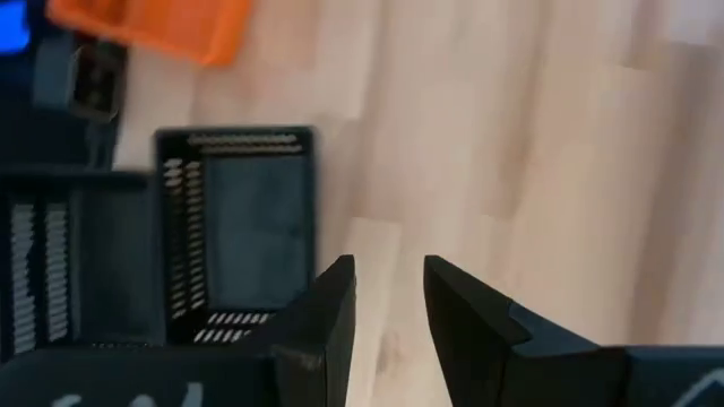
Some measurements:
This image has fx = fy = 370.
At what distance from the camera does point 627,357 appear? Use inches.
Somewhere near 1.5 inches.
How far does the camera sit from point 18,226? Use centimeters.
Somewhere near 27.3 centimeters.
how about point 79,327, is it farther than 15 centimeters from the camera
yep
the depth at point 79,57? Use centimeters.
25.3 centimeters.
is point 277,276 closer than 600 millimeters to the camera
yep
